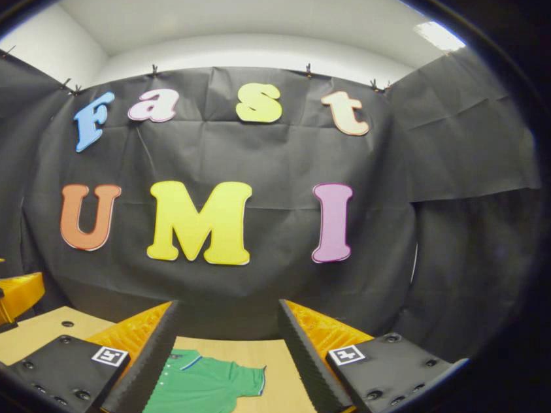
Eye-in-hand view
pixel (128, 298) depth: 541 mm
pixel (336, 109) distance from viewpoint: 949 mm
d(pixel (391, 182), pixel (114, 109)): 1343 mm
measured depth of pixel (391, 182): 852 mm
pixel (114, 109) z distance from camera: 673 mm
